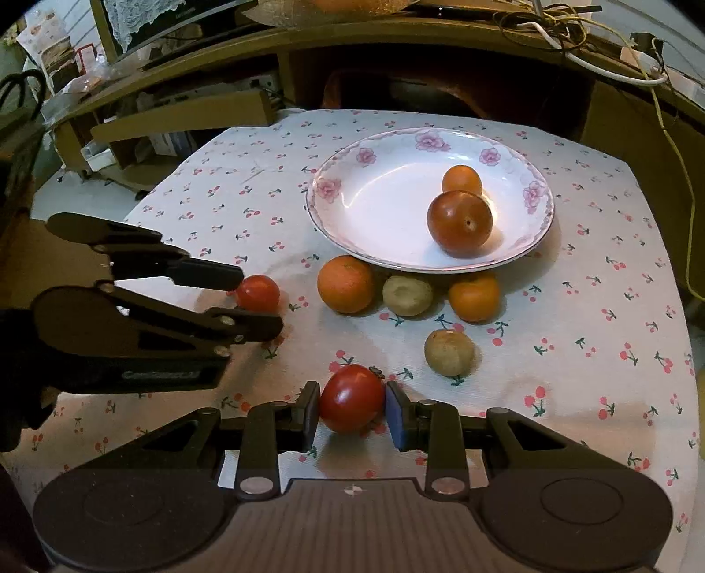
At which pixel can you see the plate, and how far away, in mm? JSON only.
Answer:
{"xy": [378, 220], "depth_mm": 237}

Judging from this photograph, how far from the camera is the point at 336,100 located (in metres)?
0.404

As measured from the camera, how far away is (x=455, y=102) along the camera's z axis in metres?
0.352

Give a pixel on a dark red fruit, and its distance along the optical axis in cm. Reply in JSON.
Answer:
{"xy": [459, 222], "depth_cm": 18.2}

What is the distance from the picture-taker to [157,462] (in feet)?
0.180

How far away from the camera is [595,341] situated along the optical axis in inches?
6.34

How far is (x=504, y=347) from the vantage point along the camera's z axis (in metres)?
0.172

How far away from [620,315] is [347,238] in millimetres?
197

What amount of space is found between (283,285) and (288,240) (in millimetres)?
46

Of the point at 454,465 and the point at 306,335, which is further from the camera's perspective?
the point at 306,335

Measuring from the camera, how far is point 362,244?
0.220 m

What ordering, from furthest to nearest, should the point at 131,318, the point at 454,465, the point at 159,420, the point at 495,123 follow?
the point at 495,123, the point at 159,420, the point at 131,318, the point at 454,465

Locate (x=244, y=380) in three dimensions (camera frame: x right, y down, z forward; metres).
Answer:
(-0.066, 0.041, 0.183)

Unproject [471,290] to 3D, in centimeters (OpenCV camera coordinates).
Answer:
(6.4, -1.1, 17.3)

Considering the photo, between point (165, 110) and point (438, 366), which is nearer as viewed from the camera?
point (438, 366)

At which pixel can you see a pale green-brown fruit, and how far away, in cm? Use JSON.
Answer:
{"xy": [407, 294], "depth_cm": 17.9}

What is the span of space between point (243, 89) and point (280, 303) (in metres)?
0.396

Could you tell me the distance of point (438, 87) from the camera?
1.126ft

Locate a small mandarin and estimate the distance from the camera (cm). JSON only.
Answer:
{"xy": [462, 178], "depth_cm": 21.6}

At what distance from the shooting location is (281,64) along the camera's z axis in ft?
1.163

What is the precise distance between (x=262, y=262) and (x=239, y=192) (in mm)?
113
